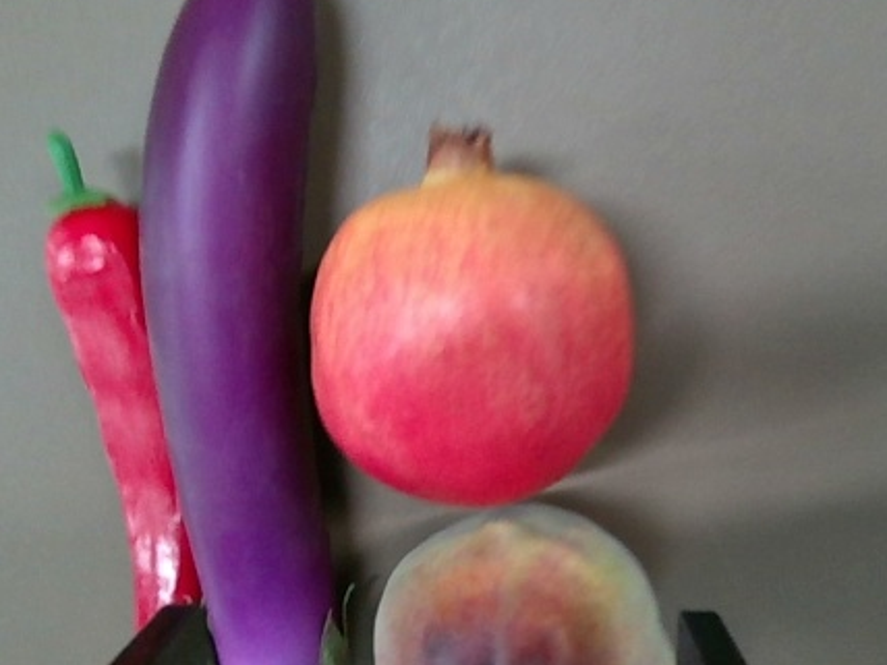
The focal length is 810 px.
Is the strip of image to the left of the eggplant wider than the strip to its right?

no

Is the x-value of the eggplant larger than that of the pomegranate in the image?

no

